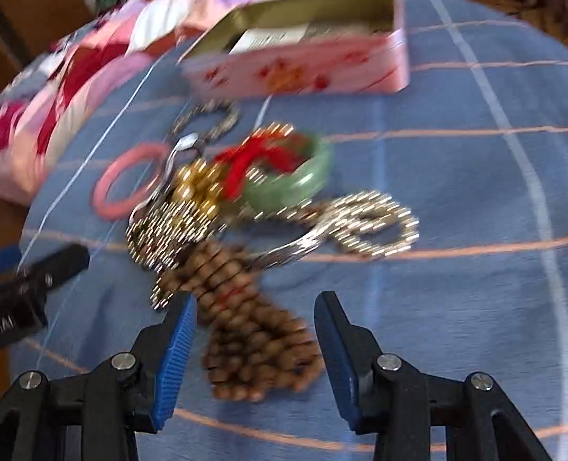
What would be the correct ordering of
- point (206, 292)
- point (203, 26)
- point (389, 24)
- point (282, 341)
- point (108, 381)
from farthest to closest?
point (203, 26) > point (389, 24) > point (206, 292) > point (282, 341) > point (108, 381)

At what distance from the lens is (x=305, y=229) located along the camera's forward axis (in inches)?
6.82

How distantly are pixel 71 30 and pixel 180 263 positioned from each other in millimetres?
3648

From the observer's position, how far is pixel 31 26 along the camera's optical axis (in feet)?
6.228

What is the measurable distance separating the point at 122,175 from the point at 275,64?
0.160 metres

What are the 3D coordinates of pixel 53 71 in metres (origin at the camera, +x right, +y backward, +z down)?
(-0.889, -0.919, -0.619)

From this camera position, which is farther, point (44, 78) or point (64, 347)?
point (44, 78)

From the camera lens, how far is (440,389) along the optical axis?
0.227ft

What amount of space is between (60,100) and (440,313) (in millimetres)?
990

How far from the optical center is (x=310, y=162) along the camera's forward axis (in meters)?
0.165

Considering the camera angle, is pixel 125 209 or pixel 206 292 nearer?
pixel 206 292

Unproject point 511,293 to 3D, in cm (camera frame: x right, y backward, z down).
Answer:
(10.2, -11.7, 2.9)

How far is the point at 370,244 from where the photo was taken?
15.5 centimetres

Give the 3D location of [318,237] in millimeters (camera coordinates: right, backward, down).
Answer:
(17, -163, 4)

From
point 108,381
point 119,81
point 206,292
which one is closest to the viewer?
point 108,381

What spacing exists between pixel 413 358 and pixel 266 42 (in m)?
0.347

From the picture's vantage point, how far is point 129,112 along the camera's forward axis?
31.6 centimetres

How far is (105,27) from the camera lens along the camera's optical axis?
831mm

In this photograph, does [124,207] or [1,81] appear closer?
[124,207]

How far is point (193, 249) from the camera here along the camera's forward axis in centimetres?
16.4

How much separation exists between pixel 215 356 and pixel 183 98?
272mm

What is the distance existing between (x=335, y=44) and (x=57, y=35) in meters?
3.503

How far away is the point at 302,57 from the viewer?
22.3cm
